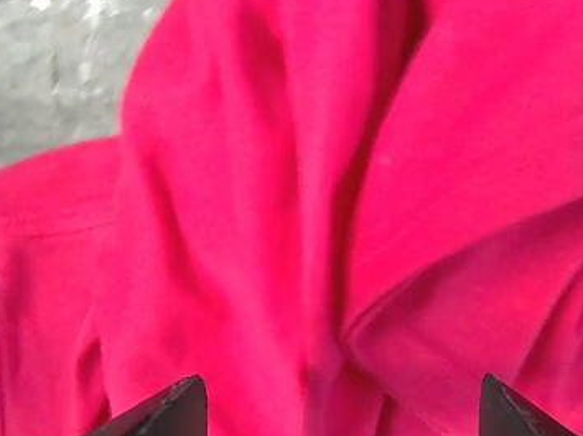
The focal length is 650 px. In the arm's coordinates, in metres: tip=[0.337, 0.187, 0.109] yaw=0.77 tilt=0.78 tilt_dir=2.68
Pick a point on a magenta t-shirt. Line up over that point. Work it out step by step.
Magenta t-shirt: at (448, 171)
Where the gripper would land: (371, 372)
Gap right in the image ≈ 0.020 m
Gap up in the image ≈ 0.051 m
Image right, in the arm's axes = (cos(yaw), sin(yaw)) = (cos(0.77), sin(0.77)) = (0.718, 0.696)
Image up, in the arm's axes = (-sin(yaw), cos(yaw)) = (-0.696, 0.718)
Move = gap right × image right + gap up × image up = 0.020 × (0.718, 0.696) + 0.051 × (-0.696, 0.718) = (-0.021, 0.051) m
Goal = tip + move = (0.337, 0.187) + (-0.021, 0.051) = (0.316, 0.238) m
Length of the move = √((-0.021)² + 0.051²) = 0.055 m
Already lined up (within 0.02 m)? 0.055 ≥ 0.02, so no
